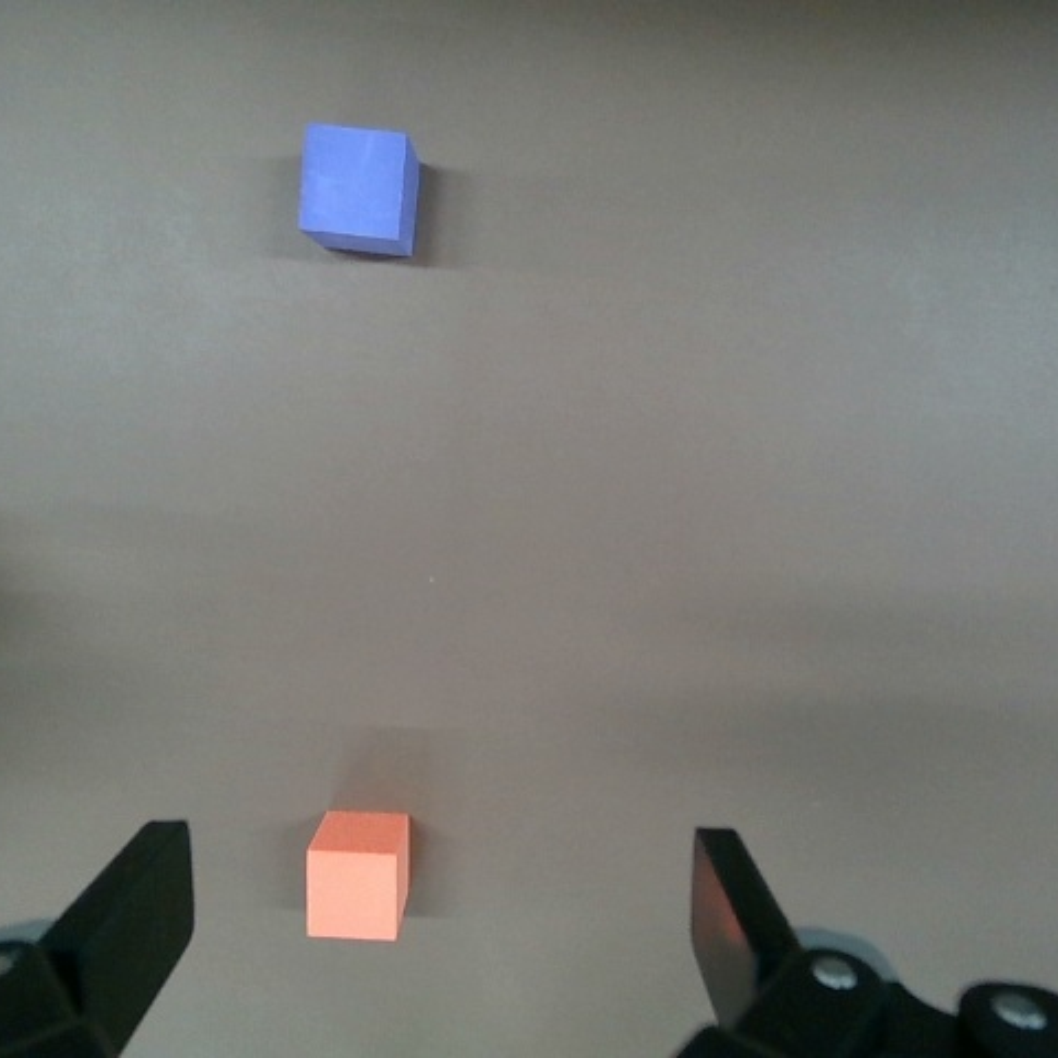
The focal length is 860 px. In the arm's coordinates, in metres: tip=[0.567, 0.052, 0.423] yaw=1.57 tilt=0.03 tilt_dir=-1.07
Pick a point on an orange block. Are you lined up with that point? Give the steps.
Orange block: at (355, 860)
Where the gripper would land: (501, 538)
Gap right in the image: about -0.099 m
Gap up in the image: about -0.209 m
Image right, in the arm's axes = (cos(yaw), sin(yaw)) = (cos(1.57), sin(1.57)) = (0.001, 1.000)
Image up, in the arm's axes = (-sin(yaw), cos(yaw)) = (-1.000, 0.001)
Move = gap right * image right + gap up * image up = -0.099 * (0.001, 1.000) + (-0.209) * (-1.000, 0.001) = (0.209, -0.099) m
Goal = tip + move = (0.567, 0.052) + (0.209, -0.099) = (0.776, -0.047) m
Length of the move = sqrt(0.209^2 + (-0.099)^2) = 0.231 m
Lined up (within 0.02 m)? 0.231 >= 0.02, so no
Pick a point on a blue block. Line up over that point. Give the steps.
Blue block: at (360, 177)
Where the gripper would land: (501, 538)
Gap right in the image: about -0.078 m
Gap up in the image: about 0.222 m
Image right, in the arm's axes = (cos(yaw), sin(yaw)) = (cos(1.57), sin(1.57)) = (0.001, 1.000)
Image up, in the arm's axes = (-sin(yaw), cos(yaw)) = (-1.000, 0.001)
Move = gap right * image right + gap up * image up = -0.078 * (0.001, 1.000) + 0.222 * (-1.000, 0.001) = (-0.222, -0.078) m
Goal = tip + move = (0.567, 0.052) + (-0.222, -0.078) = (0.345, -0.026) m
Length of the move = sqrt((-0.222)^2 + (-0.078)^2) = 0.235 m
Lined up before moving (within 0.02 m)? 0.235 >= 0.02, so no
